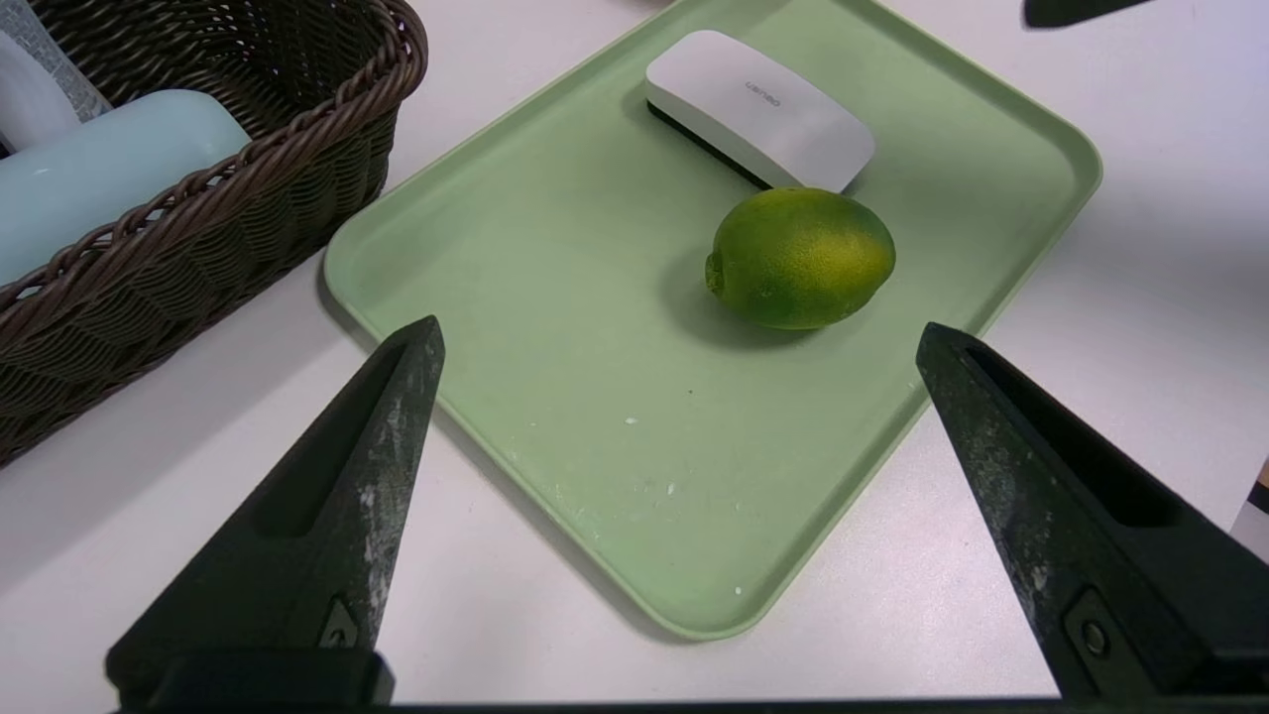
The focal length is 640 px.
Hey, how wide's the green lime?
7.6 cm
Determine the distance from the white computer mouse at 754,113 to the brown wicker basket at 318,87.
23.0 cm
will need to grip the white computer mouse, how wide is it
6.3 cm
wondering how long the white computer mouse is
12.9 cm
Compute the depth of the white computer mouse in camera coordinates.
34.0 cm
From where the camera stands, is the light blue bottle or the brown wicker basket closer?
the light blue bottle
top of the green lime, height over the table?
6.5 cm
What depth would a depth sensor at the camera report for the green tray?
29.1 cm
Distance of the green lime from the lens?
26.9 cm
